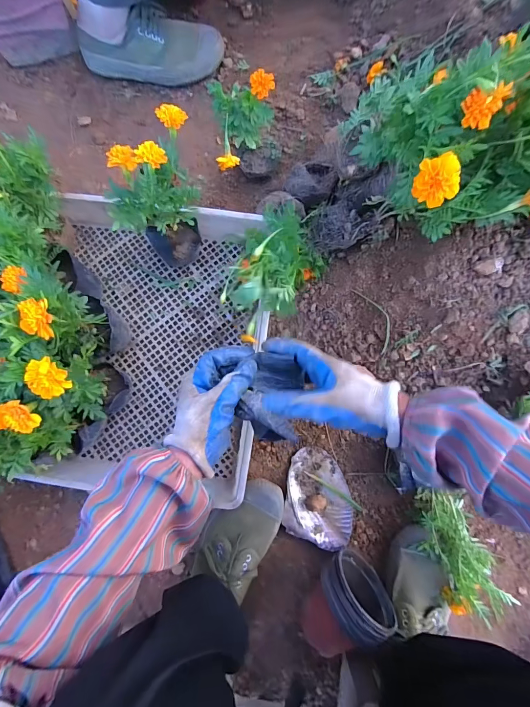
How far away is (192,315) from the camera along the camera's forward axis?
1.725ft

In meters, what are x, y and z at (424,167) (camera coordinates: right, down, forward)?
(0.136, -0.159, 0.281)

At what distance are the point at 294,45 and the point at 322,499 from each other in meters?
0.75

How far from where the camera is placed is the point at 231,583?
0.43 m

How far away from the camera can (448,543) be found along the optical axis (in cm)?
45.1

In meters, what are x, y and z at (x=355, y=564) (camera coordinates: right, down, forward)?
(0.131, 0.307, 0.479)

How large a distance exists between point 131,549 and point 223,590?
0.580 ft

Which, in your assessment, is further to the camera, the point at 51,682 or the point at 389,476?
the point at 389,476

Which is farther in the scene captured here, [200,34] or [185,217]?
[200,34]

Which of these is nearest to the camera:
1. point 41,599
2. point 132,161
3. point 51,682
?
point 51,682

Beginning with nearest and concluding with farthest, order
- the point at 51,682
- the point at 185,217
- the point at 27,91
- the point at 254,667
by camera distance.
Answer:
the point at 51,682 < the point at 185,217 < the point at 254,667 < the point at 27,91

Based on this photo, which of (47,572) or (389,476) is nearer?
(47,572)

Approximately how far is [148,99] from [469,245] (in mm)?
568

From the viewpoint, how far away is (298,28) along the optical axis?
56.6cm

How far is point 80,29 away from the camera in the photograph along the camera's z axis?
514 mm

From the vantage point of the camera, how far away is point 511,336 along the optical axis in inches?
17.81

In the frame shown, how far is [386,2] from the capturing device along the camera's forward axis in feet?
1.74

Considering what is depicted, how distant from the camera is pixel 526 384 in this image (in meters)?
0.46

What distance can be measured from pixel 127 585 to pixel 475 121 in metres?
0.51

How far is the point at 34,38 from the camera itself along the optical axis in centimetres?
52.7

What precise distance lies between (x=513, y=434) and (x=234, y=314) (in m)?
0.38

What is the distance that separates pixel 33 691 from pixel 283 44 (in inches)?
33.35

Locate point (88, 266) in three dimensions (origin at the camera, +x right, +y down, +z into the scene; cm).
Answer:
(-28.7, -14.2, 53.5)
